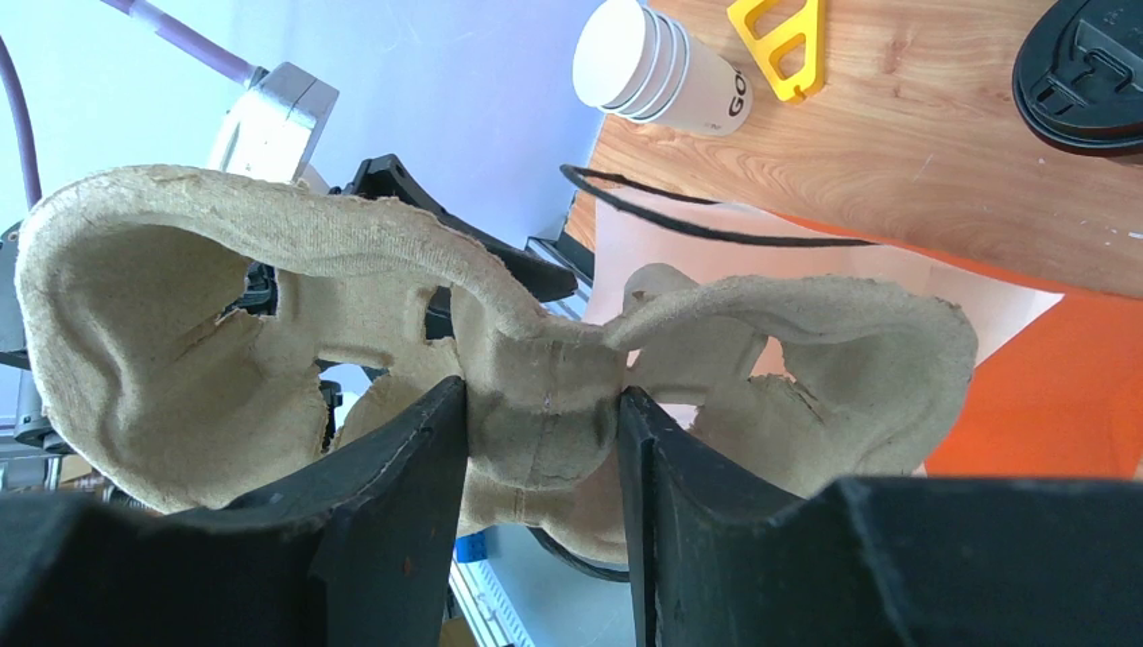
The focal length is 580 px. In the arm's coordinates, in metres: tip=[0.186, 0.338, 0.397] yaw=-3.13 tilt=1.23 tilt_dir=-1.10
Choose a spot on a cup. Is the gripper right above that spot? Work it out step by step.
Cup: pixel (612, 59)
Spot straight below the gripper: (1009, 389)
Offset right in the image ≈ -0.199 m
Offset up in the image ≈ 0.267 m
Image right, in the arm's axes = (cos(yaw), sin(yaw)) = (cos(-3.13), sin(-3.13)) = (-1.000, -0.012)
Image up, in the arm's axes = (-sin(yaw), cos(yaw)) = (0.012, -1.000)
Move = offset right · image right + offset up · image up = -0.199 · (-1.000, -0.012) + 0.267 · (0.012, -1.000) = (0.202, -0.265) m
Goal = tip + move = (0.186, 0.338) + (0.202, -0.265) = (0.388, 0.073) m
Length of the move = √(0.202² + (-0.265)²) = 0.333 m
Lined up (within 0.02 m)? 0.333 ≥ 0.02, so no
